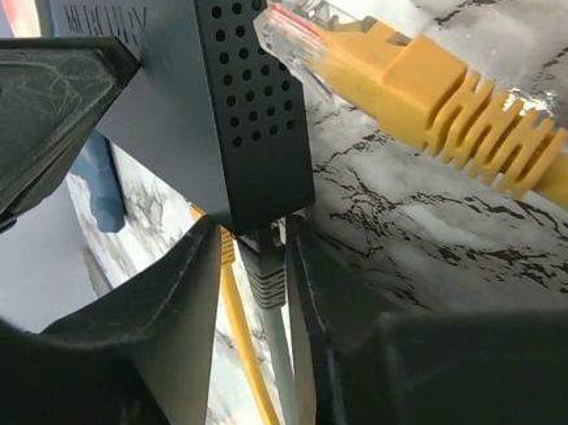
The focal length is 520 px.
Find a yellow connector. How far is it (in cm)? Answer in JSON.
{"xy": [419, 90], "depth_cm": 6.6}
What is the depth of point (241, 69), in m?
0.116
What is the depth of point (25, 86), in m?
0.144
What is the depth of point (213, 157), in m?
0.125
